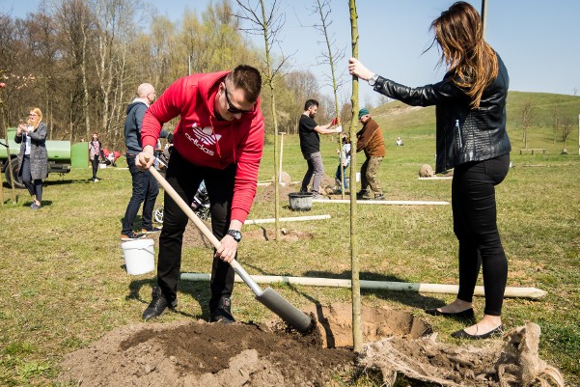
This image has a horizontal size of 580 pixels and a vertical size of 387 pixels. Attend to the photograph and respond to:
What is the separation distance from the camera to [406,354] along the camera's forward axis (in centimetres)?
282

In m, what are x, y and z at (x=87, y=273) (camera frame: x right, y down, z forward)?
(-2.38, 0.94, 5.44)

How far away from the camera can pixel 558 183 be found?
1424 cm

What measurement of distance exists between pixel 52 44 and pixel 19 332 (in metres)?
38.4

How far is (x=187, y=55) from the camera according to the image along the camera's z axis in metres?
39.6

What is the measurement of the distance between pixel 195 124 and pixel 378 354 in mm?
2054

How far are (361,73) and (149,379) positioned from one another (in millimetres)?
2262

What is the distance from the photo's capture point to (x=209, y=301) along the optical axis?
403cm

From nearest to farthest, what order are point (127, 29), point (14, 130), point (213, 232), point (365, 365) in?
1. point (365, 365)
2. point (213, 232)
3. point (14, 130)
4. point (127, 29)

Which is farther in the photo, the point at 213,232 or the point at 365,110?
the point at 365,110

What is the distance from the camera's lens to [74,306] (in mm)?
4304

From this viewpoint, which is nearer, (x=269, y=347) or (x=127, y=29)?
(x=269, y=347)

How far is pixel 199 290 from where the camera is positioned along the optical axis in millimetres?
4732

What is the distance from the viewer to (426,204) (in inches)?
407

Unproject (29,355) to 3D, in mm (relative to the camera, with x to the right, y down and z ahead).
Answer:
(-1840, 1145, 3280)

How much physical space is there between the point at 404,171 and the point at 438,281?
17.0m

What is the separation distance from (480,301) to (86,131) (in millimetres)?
37950

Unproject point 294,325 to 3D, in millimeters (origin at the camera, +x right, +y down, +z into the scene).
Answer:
(36, 968, 3367)

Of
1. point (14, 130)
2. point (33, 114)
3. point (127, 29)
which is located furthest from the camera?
point (127, 29)

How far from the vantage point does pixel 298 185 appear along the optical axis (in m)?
15.2

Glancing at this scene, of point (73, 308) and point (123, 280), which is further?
point (123, 280)

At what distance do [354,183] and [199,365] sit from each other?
146 centimetres

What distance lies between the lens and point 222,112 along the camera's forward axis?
3202mm
